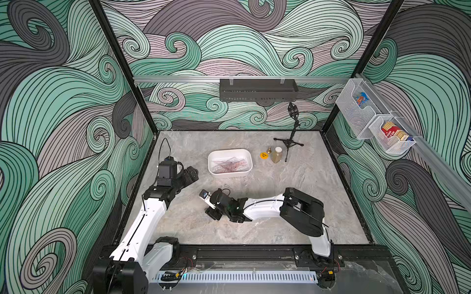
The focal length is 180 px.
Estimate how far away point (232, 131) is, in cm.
124.6
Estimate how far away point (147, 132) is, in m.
1.189
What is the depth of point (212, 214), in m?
0.773
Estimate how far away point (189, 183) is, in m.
0.735
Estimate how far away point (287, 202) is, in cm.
53.4
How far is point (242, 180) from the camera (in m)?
0.995
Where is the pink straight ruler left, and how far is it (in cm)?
(241, 165), 104.4 cm
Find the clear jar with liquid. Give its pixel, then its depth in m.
(277, 154), 1.005 m
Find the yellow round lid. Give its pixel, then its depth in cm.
(263, 155), 110.0 cm
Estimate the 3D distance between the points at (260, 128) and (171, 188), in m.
0.798
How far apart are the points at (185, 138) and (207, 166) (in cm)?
33.3
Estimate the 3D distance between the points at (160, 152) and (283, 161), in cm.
77.5
